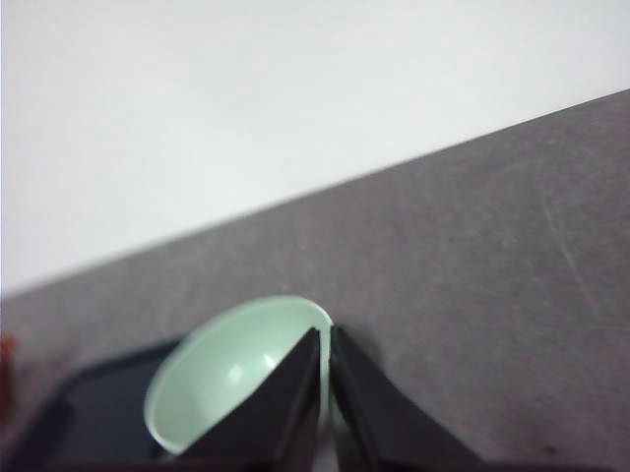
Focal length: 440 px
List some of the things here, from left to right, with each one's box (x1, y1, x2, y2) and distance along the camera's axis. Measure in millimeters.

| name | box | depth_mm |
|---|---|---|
| red object | [0, 335, 17, 421] | 456 |
| black tray | [7, 339, 180, 472] | 401 |

